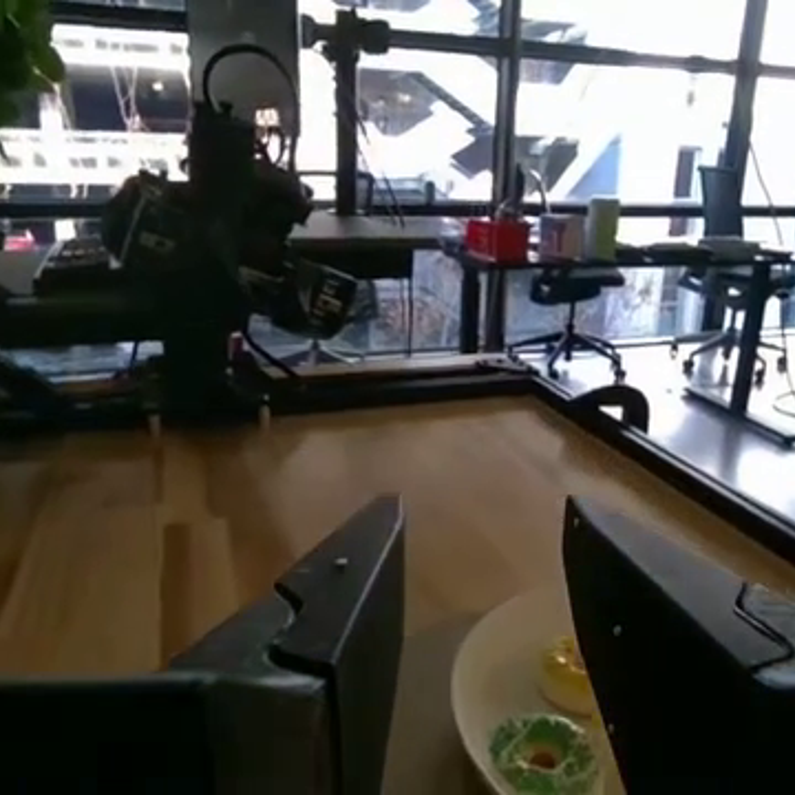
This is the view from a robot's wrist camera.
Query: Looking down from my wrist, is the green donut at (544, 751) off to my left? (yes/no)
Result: no
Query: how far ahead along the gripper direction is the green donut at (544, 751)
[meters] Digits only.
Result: 0.13
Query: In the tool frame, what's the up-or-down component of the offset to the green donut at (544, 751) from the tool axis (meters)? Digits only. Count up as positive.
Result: -0.19
